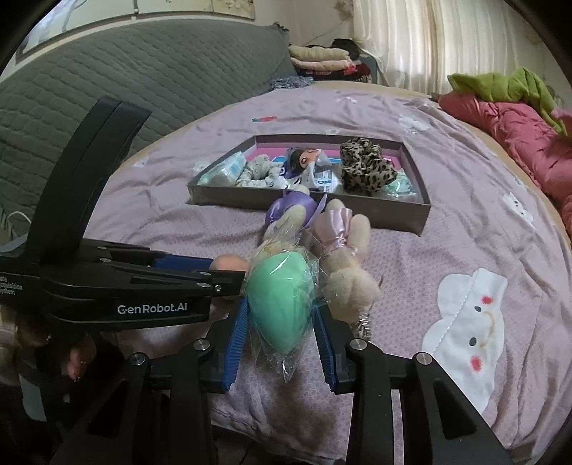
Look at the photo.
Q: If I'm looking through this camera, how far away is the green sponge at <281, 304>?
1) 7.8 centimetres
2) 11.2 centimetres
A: 2
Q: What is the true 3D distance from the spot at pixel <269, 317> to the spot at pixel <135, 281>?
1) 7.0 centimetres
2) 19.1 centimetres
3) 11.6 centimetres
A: 1
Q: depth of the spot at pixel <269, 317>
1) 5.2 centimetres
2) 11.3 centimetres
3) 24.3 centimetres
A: 2
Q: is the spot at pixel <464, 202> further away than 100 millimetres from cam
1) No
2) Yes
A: 2
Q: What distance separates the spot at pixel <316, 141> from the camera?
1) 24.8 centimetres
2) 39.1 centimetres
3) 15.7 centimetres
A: 2
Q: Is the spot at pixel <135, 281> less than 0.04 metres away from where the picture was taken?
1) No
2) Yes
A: 1
